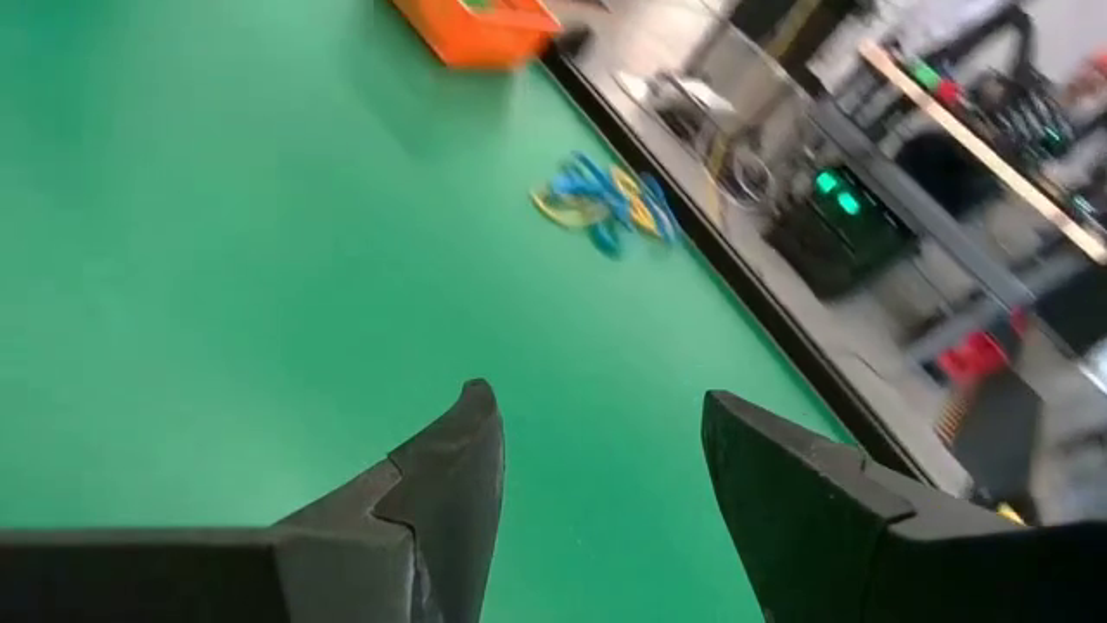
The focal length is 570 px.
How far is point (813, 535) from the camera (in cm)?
7.6
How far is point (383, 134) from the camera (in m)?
0.38
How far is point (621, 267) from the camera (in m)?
0.42
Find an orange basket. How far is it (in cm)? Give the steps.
Pixel: (486, 37)
Endpoints: (421, 34), (552, 34)
Apparent span = 552 − 421 = 131 px
Physical span ≈ 11.3 cm
Distance = focal length × physical span ÷ apparent span = 570 × 11.3 ÷ 131 = 49.2 cm
